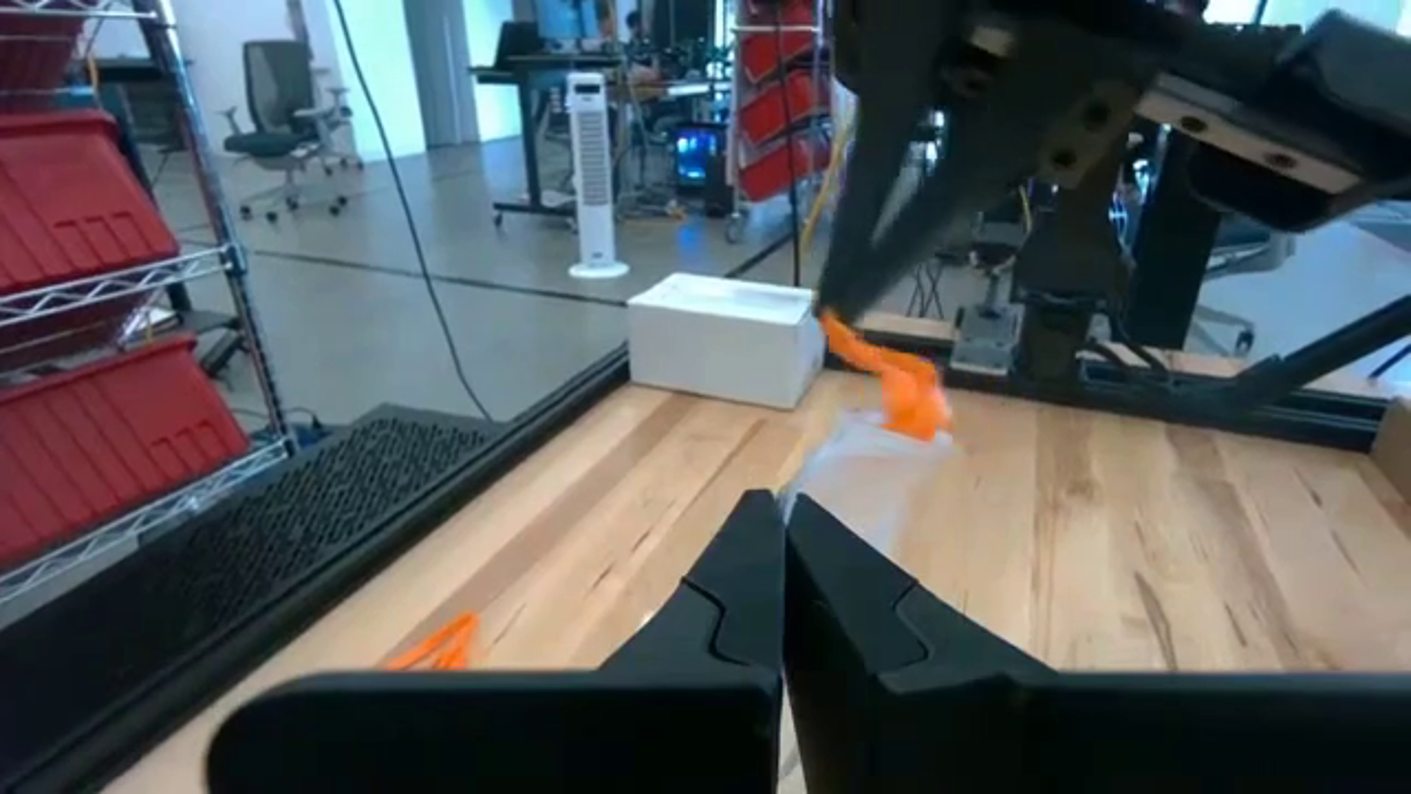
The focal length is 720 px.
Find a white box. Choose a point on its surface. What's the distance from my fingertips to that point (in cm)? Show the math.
Where the fingertips would meet: at (777, 529), depth ≈ 11.0 cm
White box: at (722, 334), depth ≈ 61.2 cm
Ahead = object depth - fingertip depth = 61.2 - 11.0 = 50.2 cm
Right of the fingertips ≈ -0.1 cm
Down from the fingertips ≈ -7.9 cm
Straight-line distance = √(ahead² + right² + down²) = √(50.2² + (-0.1)² + (-7.9)²) = 50.8 cm
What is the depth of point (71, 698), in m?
0.515
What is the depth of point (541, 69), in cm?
381.3
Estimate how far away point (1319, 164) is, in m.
0.159
